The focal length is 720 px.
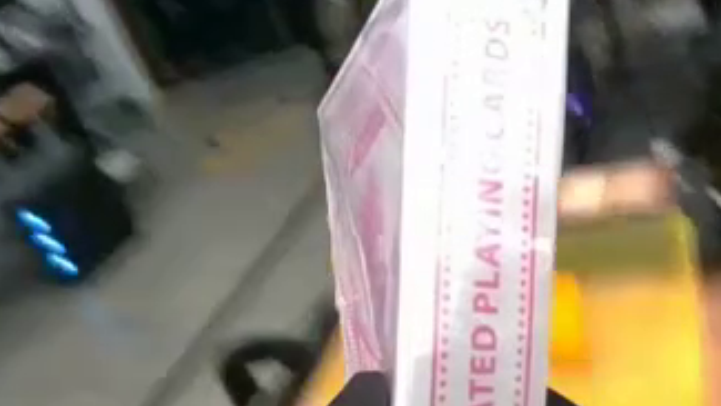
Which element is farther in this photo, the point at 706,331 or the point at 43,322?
the point at 43,322

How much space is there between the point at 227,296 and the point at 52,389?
29.59 inches

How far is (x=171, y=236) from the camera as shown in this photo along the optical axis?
3.690 metres

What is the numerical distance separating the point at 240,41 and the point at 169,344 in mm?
3219

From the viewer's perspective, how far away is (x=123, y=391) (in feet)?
8.239

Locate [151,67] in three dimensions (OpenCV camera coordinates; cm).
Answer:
(-155.1, -99.2, 554.5)

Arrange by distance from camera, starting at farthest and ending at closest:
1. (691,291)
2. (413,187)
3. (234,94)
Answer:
(234,94) → (691,291) → (413,187)

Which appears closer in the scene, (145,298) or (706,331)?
(706,331)

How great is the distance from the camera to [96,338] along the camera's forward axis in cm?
296.7

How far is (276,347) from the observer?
2.063 ft

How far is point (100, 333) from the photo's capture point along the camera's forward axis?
3001 millimetres

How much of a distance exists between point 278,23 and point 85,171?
6.904ft

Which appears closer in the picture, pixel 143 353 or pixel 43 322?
pixel 143 353

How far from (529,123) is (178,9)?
5668 mm

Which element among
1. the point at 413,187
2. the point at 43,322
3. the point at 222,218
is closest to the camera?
the point at 413,187

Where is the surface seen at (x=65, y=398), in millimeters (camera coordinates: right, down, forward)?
(-1096, 725, 2626)

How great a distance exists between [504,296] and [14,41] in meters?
4.707

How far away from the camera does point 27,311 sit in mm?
3550

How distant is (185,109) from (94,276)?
2285 mm

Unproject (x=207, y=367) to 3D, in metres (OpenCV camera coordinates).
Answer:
(-0.524, 0.563, 2.427)

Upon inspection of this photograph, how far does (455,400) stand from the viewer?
0.246 feet

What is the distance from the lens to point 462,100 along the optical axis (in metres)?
0.078

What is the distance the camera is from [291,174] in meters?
3.780
